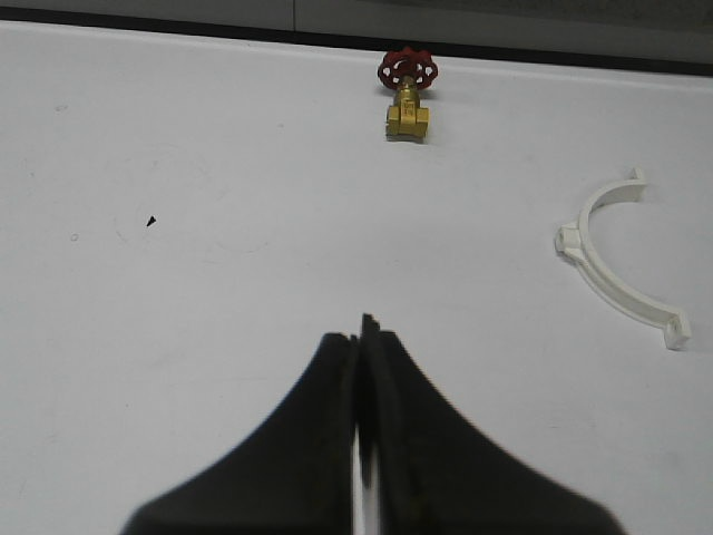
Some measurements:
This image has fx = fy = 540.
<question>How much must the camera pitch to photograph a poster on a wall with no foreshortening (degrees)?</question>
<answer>56°.</answer>
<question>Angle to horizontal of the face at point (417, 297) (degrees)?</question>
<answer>0°.</answer>
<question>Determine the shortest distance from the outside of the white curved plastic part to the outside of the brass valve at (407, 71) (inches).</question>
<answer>5 inches.</answer>
